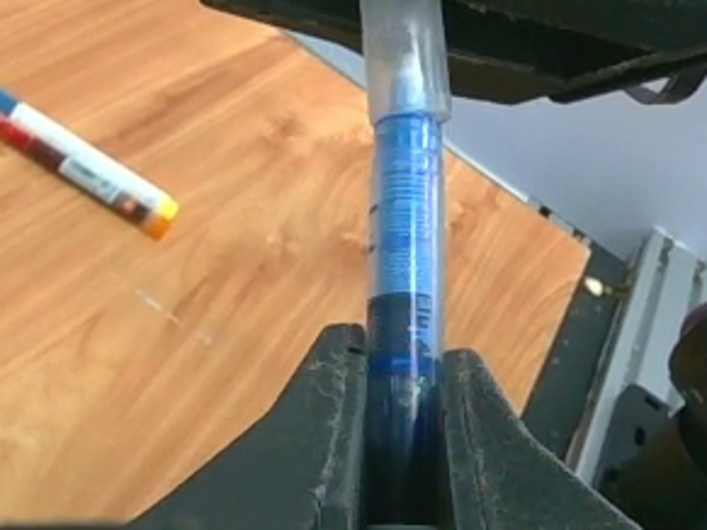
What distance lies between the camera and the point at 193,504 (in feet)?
0.28

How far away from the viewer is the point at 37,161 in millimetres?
510

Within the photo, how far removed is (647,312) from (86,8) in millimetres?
404

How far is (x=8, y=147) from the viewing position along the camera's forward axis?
0.51 m

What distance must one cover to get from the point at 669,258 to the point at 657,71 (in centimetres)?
59.7

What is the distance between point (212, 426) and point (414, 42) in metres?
0.33

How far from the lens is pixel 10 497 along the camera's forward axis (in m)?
0.38

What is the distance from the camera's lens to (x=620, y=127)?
2.503ft

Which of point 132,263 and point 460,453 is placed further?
point 132,263

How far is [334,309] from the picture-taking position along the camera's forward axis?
538 mm

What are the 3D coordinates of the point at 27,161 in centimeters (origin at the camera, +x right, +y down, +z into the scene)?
(-15.5, -5.0, 50.9)

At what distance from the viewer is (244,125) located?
618 millimetres

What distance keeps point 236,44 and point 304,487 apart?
615 millimetres

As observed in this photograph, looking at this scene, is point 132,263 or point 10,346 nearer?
point 10,346

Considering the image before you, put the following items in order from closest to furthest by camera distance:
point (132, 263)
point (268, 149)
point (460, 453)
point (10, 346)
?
point (460, 453) < point (10, 346) < point (132, 263) < point (268, 149)

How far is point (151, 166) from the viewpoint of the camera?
55.0 centimetres

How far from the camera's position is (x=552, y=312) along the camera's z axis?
2.078 feet

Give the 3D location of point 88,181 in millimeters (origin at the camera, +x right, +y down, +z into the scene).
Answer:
(-126, -40, 508)

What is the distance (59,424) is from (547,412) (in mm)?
275

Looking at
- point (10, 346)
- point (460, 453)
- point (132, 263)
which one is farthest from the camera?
point (132, 263)

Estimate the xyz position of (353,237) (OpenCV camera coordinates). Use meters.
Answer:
(0.001, -0.016, 0.591)

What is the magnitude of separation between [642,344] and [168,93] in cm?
32.8
